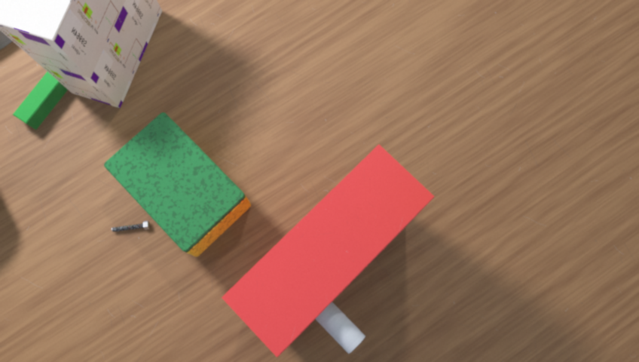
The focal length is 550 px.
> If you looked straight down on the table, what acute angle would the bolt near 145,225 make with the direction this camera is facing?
~83°
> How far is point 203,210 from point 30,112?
~17.6 centimetres
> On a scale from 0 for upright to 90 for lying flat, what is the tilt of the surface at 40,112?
~1°
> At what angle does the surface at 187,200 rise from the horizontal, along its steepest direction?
~0°
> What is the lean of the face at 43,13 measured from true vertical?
~90°
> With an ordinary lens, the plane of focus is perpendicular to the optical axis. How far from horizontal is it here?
~13°
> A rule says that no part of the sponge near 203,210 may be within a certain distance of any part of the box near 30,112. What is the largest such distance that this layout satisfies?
~8.6 centimetres
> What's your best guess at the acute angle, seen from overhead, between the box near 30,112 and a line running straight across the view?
~58°
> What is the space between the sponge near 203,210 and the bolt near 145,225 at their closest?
~0.7 centimetres
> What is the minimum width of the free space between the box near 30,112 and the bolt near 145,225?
~11.2 centimetres
